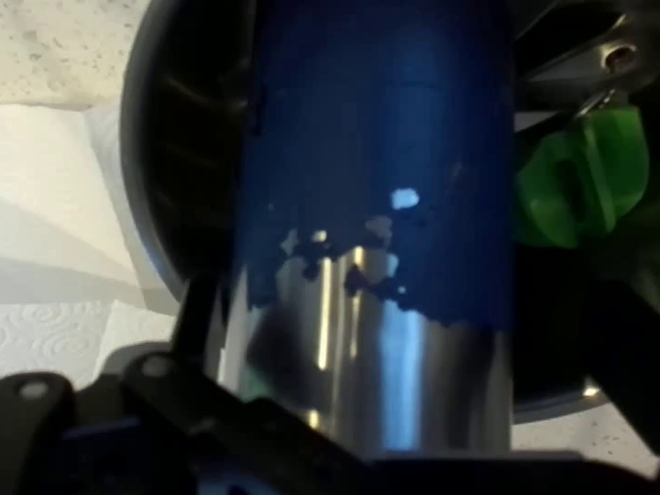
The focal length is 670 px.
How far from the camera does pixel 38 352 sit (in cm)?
27.6

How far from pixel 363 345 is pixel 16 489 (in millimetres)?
79

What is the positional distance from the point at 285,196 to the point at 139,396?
0.066m

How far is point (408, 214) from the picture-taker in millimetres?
152

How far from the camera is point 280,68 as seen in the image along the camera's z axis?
16.7 centimetres

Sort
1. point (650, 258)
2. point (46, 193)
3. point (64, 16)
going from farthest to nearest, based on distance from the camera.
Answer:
point (46, 193), point (64, 16), point (650, 258)

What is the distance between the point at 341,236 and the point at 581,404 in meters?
0.107

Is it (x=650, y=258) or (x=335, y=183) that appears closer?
(x=335, y=183)

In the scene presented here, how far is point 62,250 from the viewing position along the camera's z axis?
11.42 inches

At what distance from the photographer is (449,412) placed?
0.484 ft

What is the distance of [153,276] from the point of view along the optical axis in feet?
0.947

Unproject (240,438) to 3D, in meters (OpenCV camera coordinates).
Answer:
(-0.012, 0.026, 0.090)

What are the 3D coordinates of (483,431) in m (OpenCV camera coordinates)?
(0.033, 0.040, 0.152)

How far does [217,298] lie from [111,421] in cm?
4.4

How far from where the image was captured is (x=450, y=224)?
0.155m

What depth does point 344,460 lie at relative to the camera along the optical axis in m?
0.088

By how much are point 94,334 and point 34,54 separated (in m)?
0.119

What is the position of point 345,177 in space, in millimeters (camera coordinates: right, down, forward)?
(3, -16, 154)

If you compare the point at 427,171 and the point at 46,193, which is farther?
the point at 46,193

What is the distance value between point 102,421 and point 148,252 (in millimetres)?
84

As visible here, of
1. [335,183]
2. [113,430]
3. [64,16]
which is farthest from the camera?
[64,16]

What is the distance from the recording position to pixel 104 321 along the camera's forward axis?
0.911ft

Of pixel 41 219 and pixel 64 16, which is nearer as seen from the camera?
pixel 64 16
